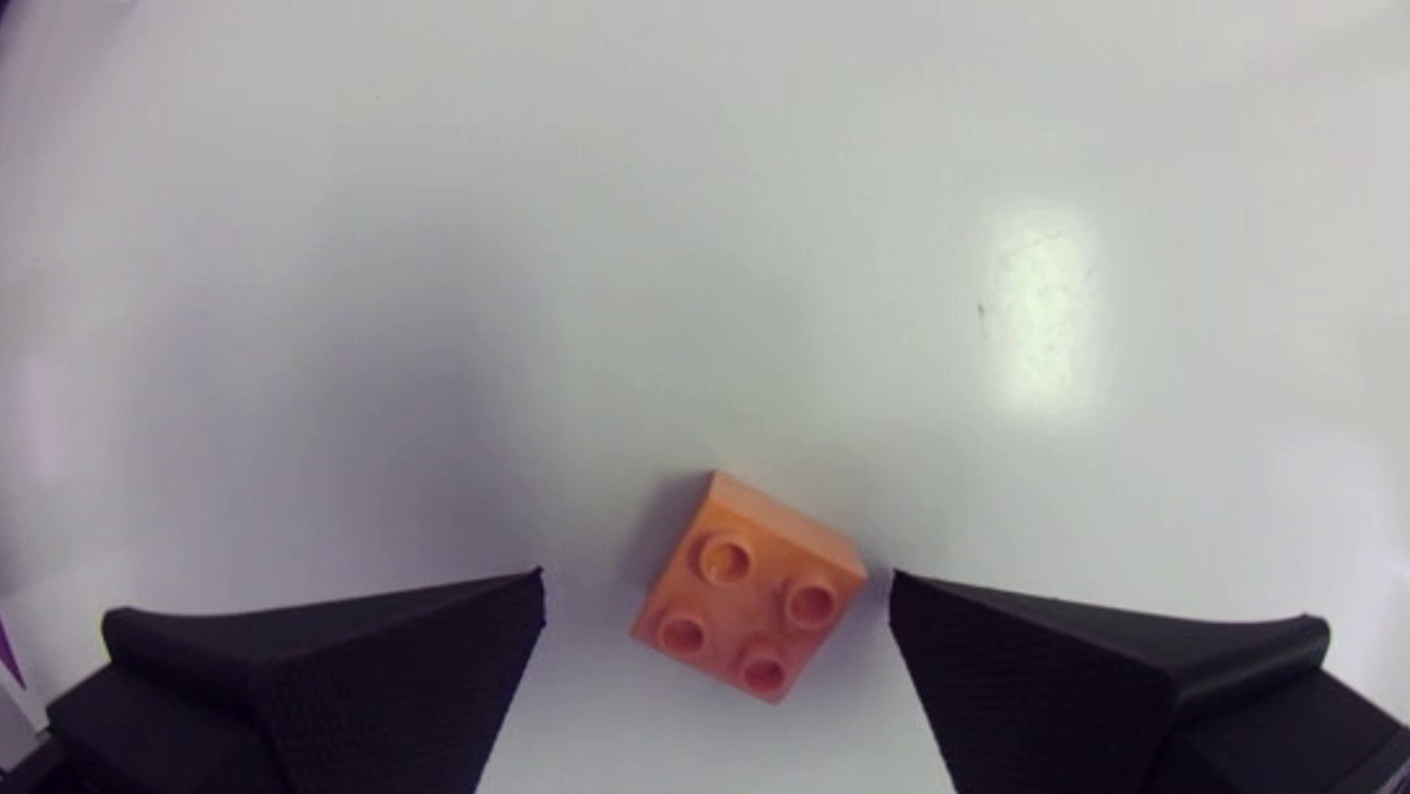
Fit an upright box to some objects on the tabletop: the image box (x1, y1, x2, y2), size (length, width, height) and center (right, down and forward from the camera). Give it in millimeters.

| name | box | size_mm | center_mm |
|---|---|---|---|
| orange toy brick | [631, 471, 867, 703] | [33, 31, 22] | [8, 34, 105] |

